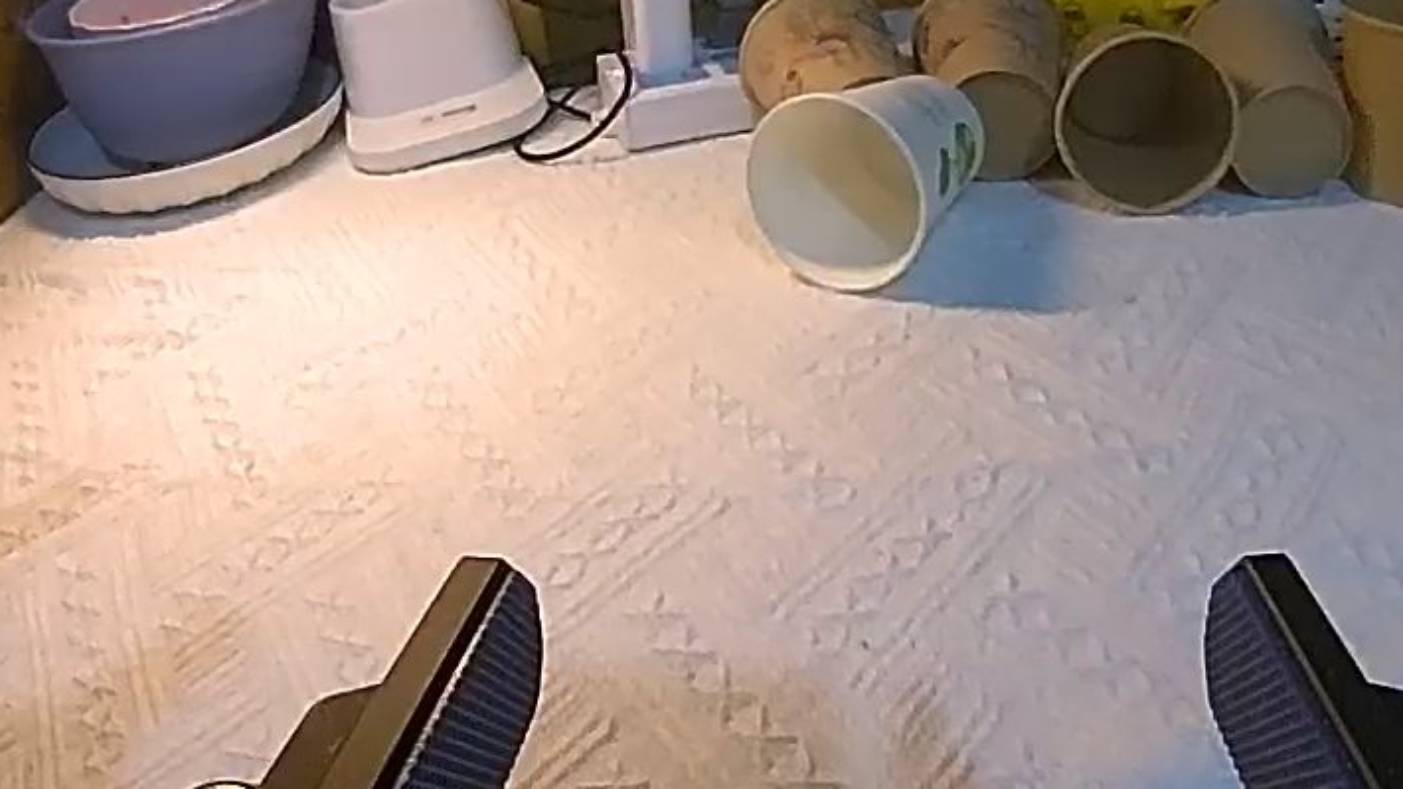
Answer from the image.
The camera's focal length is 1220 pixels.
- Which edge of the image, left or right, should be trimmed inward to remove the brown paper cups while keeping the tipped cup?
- Right
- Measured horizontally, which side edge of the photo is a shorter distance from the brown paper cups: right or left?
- Right
